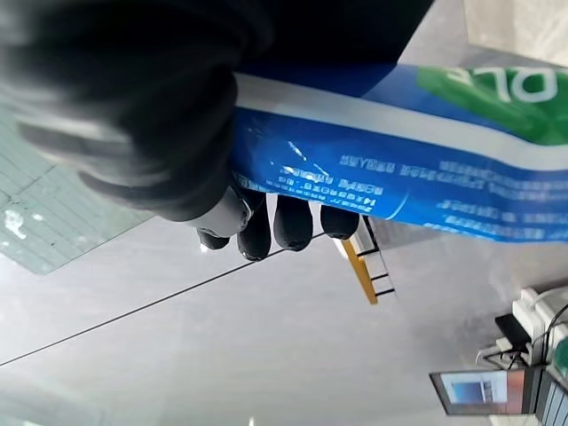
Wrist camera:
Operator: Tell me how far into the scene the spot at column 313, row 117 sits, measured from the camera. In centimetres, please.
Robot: About 8.0 centimetres.
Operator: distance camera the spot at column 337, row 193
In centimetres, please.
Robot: About 8.8 centimetres.
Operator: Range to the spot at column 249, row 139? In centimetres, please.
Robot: About 8.6 centimetres.
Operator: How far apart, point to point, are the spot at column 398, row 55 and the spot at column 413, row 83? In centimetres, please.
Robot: About 1.1 centimetres.
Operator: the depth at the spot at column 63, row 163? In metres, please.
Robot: About 0.066 metres.
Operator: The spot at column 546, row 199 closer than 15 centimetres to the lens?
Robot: Yes.
